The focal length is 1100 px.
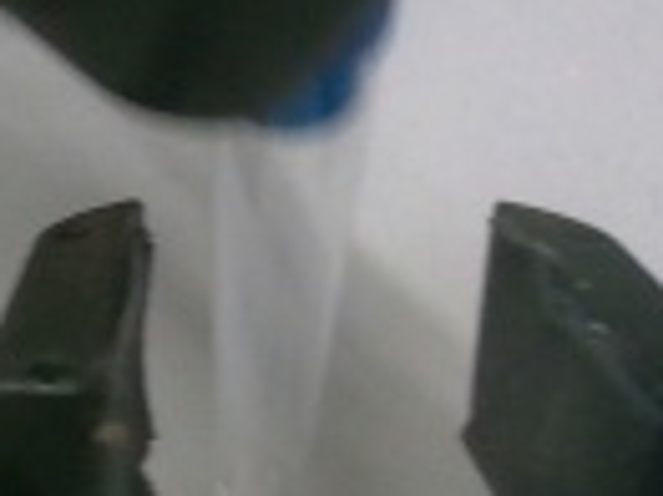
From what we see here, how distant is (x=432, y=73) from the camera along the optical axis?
29.2cm

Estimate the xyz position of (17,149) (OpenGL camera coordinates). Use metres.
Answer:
(-0.077, 0.024, -0.263)

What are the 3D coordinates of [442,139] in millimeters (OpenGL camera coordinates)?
(27, 27, -278)

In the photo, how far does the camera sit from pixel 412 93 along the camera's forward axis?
0.939 ft

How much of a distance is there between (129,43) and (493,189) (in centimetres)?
20.2

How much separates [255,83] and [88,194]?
0.190 metres

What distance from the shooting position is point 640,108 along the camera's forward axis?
291 mm

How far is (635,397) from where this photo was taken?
79 mm

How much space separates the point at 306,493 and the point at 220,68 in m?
0.158

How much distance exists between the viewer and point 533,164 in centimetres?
27.6

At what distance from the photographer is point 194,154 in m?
0.268

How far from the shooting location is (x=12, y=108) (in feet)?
0.885

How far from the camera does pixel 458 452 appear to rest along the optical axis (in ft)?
0.745

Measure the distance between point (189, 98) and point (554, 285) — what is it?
35 mm

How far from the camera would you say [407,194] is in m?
0.266

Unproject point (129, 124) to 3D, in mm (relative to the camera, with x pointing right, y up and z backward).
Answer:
(-51, 31, -270)
